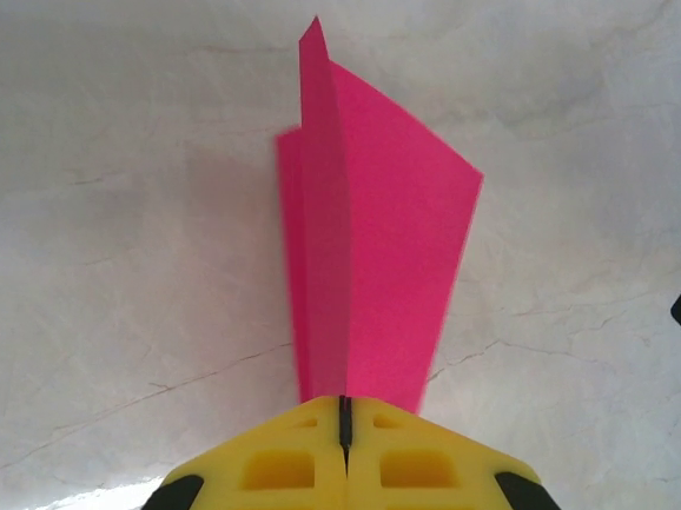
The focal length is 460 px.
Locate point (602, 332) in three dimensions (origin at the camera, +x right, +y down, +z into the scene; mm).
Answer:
(169, 50, 295)

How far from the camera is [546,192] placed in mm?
263

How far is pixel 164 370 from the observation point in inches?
6.82

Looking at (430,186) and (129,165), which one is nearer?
(129,165)

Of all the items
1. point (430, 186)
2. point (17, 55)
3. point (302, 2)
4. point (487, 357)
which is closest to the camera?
point (17, 55)

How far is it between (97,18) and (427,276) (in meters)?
0.170

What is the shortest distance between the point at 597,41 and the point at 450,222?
15.8 cm

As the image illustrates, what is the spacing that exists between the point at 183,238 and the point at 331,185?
0.064m

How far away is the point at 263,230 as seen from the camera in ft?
0.614

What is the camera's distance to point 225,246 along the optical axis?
0.181 meters

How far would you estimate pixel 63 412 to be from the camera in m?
0.159

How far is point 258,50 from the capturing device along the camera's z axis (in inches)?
7.14

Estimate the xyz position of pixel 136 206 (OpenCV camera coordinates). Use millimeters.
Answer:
(-73, -17, 165)

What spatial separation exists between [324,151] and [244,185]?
38mm

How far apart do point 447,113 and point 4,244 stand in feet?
0.626

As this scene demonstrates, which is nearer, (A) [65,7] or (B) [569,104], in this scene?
(A) [65,7]

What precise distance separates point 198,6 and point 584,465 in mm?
334

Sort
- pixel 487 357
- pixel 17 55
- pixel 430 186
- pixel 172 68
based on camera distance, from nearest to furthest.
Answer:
pixel 17 55, pixel 172 68, pixel 430 186, pixel 487 357

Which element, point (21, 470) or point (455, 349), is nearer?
point (21, 470)

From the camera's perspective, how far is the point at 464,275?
0.238 meters

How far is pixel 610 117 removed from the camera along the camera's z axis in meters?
0.286

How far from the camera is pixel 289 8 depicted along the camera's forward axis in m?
0.186

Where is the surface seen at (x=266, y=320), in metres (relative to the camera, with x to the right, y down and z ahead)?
(-0.030, 0.027, 0.190)
